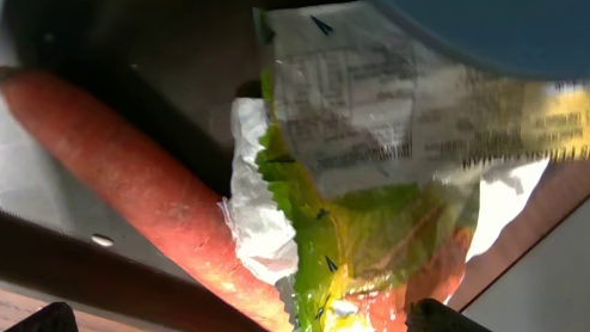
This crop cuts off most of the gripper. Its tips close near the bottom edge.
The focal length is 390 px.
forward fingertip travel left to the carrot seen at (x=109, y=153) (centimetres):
1.5
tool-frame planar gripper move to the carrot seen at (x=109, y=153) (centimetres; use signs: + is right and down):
[-3.1, -3.8]
